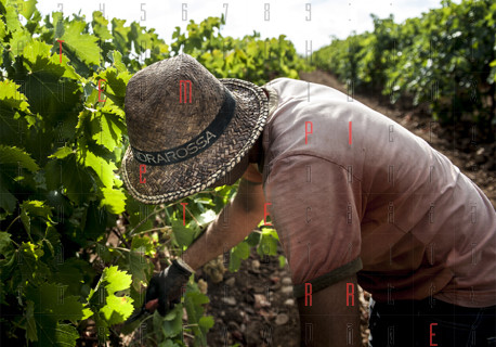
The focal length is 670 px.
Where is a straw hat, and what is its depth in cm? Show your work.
Position in the image: (186, 128)
Endpoints: (125, 183), (239, 79)
Apparent span = √((239 - 125)² + (183 - 79)²) = 154 px
Real span ≈ 29.1 cm
Depth = focal length × real span / apparent span = 670 × 29.1 / 154 = 126.6 cm
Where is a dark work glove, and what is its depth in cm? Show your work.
Position in the image: (168, 285)
Endpoints: (145, 306), (184, 262)
Apparent span = √((184 - 145)² + (306 - 262)²) = 59 px
Real span ≈ 14.4 cm
Depth = focal length × real span / apparent span = 670 × 14.4 / 59 = 163.5 cm
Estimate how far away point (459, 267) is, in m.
1.366
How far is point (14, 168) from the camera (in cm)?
120.1
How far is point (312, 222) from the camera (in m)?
1.175
